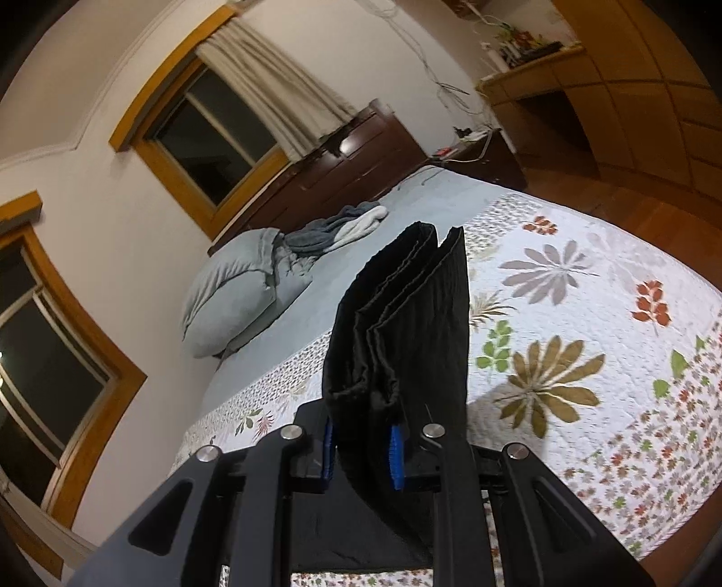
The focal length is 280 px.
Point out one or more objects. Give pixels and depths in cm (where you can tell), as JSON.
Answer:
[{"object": "pillow", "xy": [235, 294], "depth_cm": 129.0}, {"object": "black pants", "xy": [406, 316]}, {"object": "quilt", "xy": [587, 339], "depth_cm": 26.2}]

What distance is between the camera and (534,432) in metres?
0.238

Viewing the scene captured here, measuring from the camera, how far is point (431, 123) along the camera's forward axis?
1683 millimetres

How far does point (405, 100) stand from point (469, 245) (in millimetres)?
1679

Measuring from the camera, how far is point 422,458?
67 millimetres

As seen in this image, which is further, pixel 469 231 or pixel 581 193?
pixel 581 193

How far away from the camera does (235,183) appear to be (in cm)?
196.7

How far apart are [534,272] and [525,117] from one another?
1761 millimetres

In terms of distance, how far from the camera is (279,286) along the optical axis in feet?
4.442

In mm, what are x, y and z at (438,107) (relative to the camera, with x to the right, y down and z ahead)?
(585, -1524, 1629)

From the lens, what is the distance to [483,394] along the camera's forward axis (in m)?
0.326

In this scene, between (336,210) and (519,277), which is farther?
(336,210)

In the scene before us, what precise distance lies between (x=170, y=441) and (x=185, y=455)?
29.58 inches

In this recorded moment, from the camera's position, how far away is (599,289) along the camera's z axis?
11.57 inches

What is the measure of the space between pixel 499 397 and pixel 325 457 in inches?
12.10

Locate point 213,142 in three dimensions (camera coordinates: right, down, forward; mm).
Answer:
(-1254, -1399, 1775)

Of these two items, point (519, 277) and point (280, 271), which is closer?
point (519, 277)

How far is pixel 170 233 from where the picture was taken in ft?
6.305
